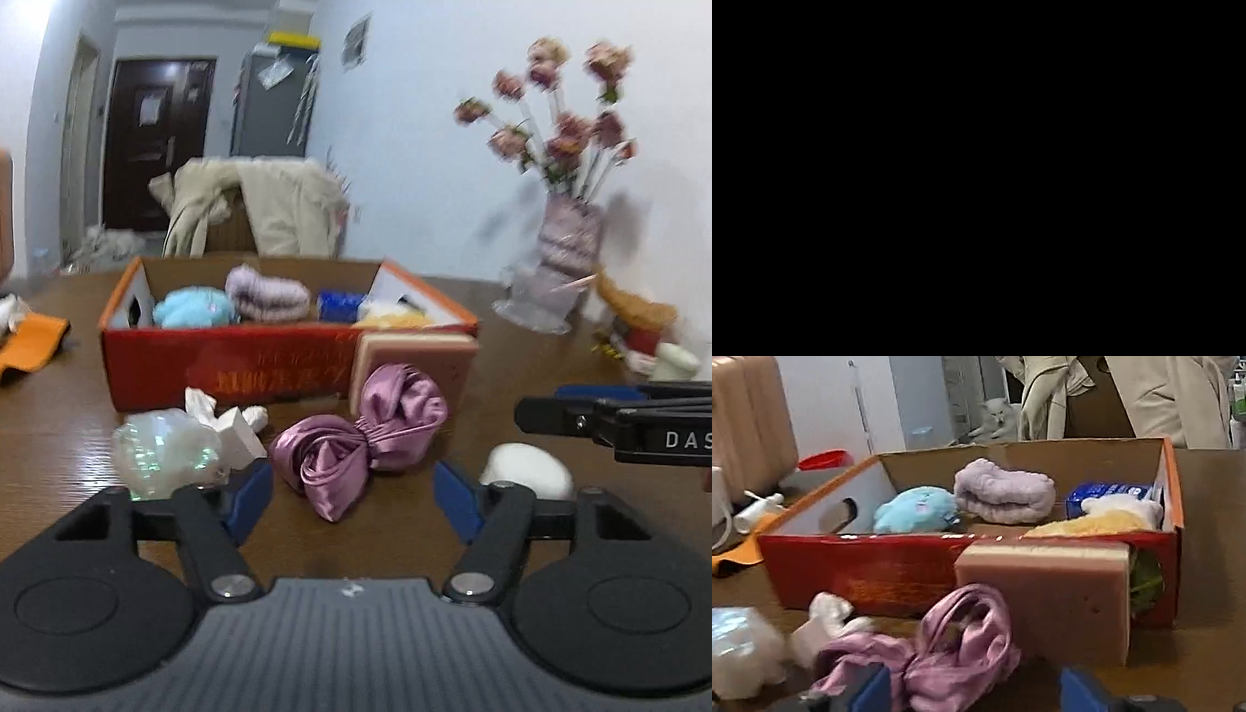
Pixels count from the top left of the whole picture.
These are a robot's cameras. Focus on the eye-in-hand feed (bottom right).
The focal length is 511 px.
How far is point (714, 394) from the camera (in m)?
0.644
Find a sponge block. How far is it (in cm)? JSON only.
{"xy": [1044, 601], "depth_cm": 28.9}
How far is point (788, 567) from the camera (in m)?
0.397
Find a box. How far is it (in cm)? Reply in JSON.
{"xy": [907, 567], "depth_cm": 35.6}
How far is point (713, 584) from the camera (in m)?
0.501
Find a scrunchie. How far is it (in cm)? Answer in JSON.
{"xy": [947, 656], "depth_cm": 27.6}
